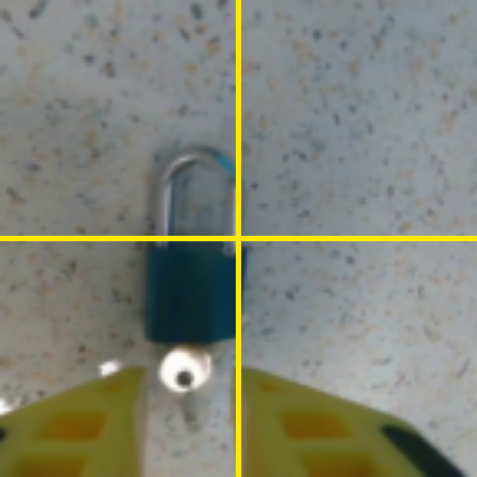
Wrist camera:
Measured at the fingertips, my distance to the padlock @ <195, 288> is 0.9 inches.
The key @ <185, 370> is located 0.4 inches from the end effector's fingertips.
